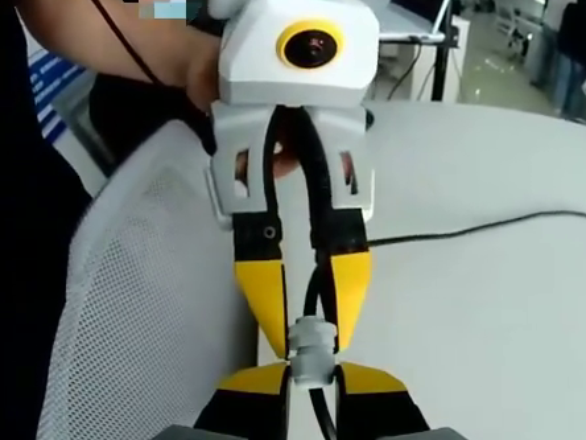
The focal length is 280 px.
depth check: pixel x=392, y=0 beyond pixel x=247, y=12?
yep
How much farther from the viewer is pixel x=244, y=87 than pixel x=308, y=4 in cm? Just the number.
3.6
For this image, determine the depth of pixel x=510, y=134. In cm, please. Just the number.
41.4
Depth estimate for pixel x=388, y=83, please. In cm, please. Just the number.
204.5
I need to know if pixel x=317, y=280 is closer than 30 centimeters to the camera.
yep
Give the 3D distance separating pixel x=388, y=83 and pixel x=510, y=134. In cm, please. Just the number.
193.1
